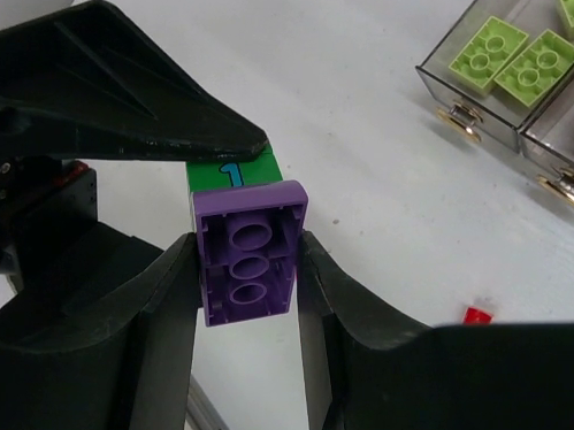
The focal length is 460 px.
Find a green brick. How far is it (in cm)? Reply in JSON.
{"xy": [497, 41], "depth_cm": 32.9}
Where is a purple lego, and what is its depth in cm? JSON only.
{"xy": [249, 225], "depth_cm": 14.1}
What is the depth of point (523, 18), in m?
0.340
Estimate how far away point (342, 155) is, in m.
0.398
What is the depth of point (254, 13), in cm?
47.8
